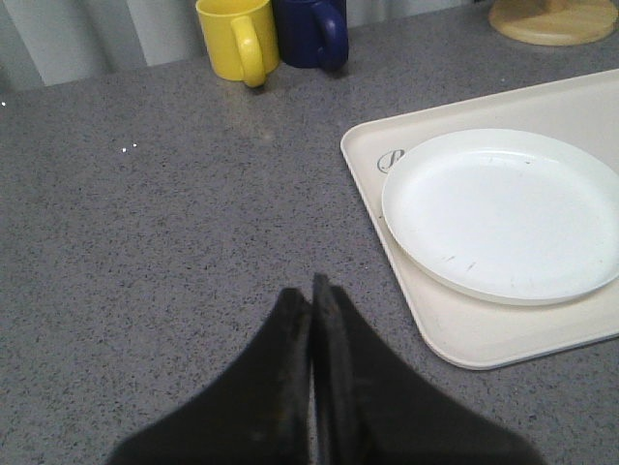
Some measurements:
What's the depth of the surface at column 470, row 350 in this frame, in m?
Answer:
It's about 0.30 meters away.
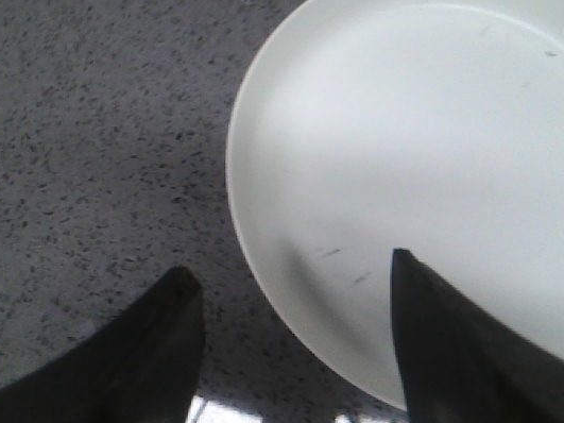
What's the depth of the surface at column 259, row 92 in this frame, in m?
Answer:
It's about 0.22 meters away.
